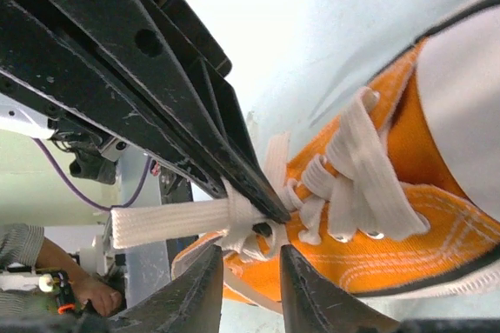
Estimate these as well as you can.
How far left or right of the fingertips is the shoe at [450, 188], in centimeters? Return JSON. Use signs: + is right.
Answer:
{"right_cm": 6.0}
